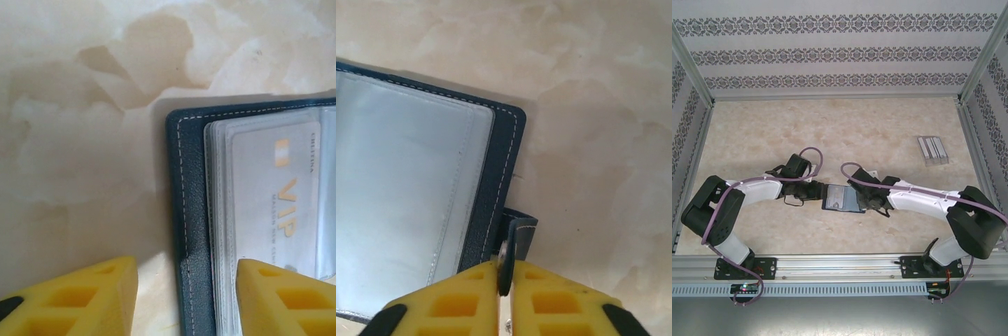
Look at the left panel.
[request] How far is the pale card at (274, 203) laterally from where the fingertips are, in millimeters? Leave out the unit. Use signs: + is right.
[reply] +36
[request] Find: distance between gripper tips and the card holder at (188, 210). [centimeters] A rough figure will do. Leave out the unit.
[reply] 2
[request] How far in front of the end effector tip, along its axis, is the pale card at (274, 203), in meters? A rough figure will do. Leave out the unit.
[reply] 0.03
